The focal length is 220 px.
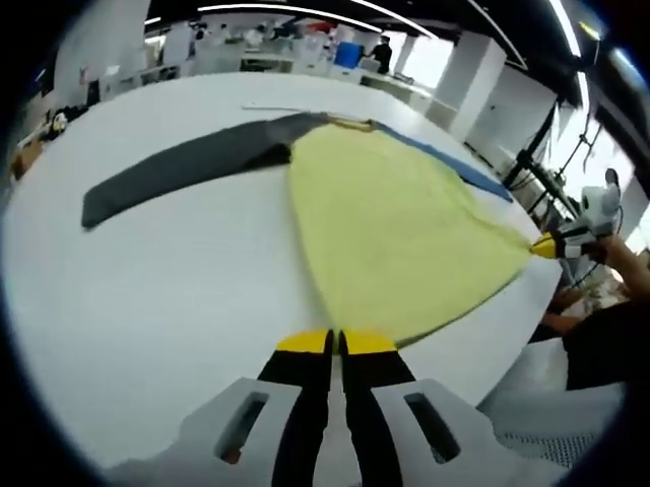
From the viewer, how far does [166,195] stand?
17.9 centimetres

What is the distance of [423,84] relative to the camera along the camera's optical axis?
3.873 m

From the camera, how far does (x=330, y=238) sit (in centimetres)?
19.2

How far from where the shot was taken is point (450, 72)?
2898mm

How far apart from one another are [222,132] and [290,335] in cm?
31.3

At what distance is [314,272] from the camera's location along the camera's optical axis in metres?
0.170

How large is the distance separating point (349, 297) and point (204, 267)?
116 millimetres

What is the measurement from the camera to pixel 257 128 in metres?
0.300

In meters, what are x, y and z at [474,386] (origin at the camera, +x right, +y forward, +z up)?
(0.128, 0.130, -0.133)

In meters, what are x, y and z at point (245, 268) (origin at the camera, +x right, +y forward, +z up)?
(-0.069, 0.157, -0.022)

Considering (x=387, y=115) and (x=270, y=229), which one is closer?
(x=270, y=229)

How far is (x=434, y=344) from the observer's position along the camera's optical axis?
15.3 cm

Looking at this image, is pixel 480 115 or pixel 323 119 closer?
pixel 323 119

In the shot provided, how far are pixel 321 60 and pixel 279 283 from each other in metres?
2.445

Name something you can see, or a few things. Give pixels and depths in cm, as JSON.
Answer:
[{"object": "yellow garment", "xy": [396, 233], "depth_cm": 21.7}, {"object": "white round table", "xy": [152, 294], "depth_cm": 11.8}]

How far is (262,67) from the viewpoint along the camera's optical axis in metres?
2.792

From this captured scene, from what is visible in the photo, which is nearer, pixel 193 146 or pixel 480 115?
pixel 193 146

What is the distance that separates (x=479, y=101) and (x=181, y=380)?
4.983 metres
